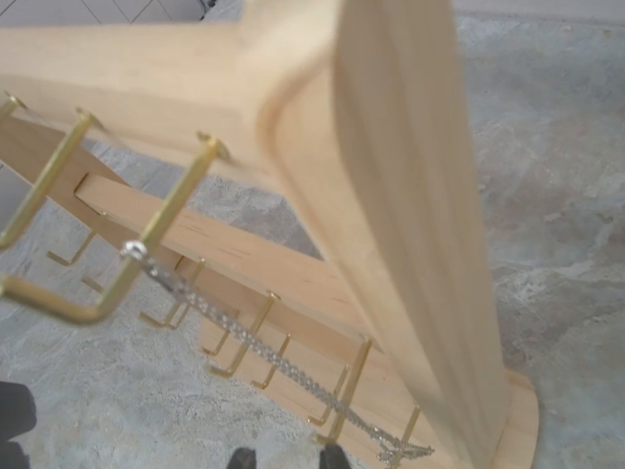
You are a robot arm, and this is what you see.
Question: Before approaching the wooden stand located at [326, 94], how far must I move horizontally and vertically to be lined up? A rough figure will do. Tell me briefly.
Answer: Go 0.00 metres right and 0.08 metres up.

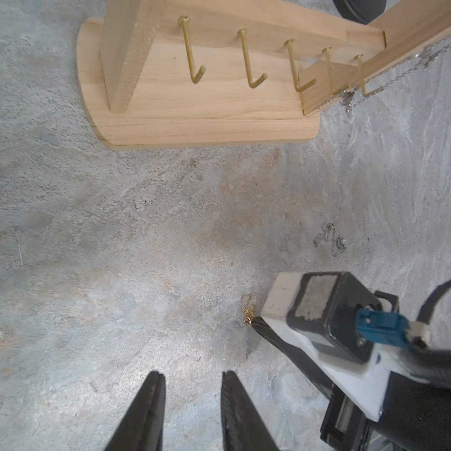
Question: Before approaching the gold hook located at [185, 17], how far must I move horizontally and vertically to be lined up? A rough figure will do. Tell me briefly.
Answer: Go 0.00 metres left and 0.12 metres up.

